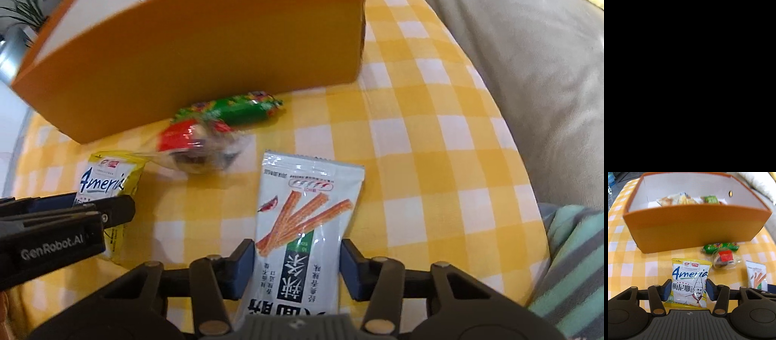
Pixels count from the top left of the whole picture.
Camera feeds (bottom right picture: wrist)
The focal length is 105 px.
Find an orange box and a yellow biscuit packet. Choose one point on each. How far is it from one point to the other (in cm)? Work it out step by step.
Orange box: at (689, 230), depth ~ 17.8 cm
Yellow biscuit packet: at (690, 274), depth ~ 14.5 cm
Difference in the image plane ~ 7.2 cm
Depth difference = 17.8 - 14.5 = 3.3 cm
Total distance = sqrt(difference in the image plane**2 + depth difference**2) = sqrt(7.2**2 + 3.3**2) = 7.9 cm
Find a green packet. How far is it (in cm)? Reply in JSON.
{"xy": [721, 246], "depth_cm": 21.5}
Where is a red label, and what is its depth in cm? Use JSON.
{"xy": [724, 259], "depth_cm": 17.5}
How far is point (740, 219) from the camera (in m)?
0.17
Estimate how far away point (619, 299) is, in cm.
6.8
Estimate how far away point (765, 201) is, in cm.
44.2
